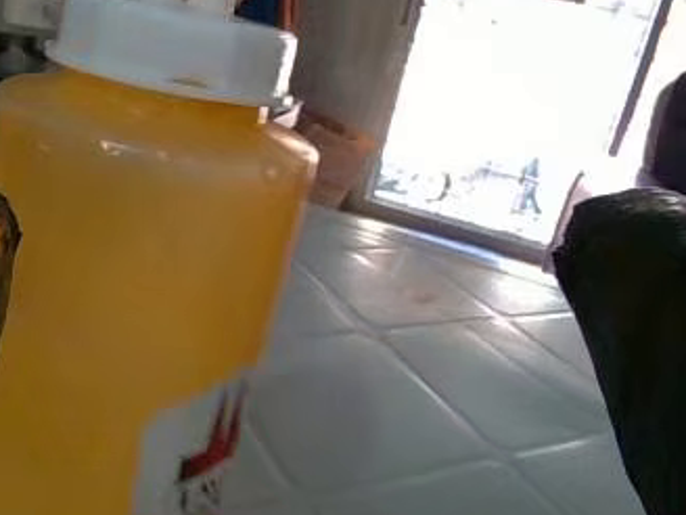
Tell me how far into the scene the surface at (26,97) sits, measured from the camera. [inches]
5.7 in from the camera.
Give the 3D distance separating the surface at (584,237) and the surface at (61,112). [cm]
It comes to 8.8 cm.
